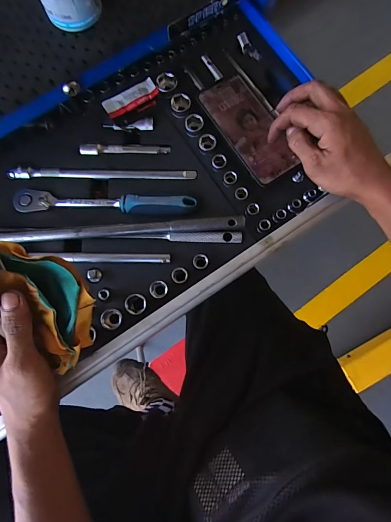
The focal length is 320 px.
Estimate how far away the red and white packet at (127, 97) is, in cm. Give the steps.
Opposite edges: (106, 112), (156, 86)
True span parallel to the image plane: about 8.0 cm
Span in pixels = sqrt((156 - 106)^2 + (112 - 86)^2) = 56 px
Depth = focal length * true span / span in pixels = 320 * 8.0 / 56 = 45.7 cm
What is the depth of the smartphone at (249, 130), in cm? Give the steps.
Opposite edges: (217, 84), (283, 174)
True span parallel to the image plane: about 15.4 cm
Span in pixels = sqrt((283 - 217)^2 + (174 - 84)^2) = 112 px
Depth = focal length * true span / span in pixels = 320 * 15.4 / 112 = 44.0 cm
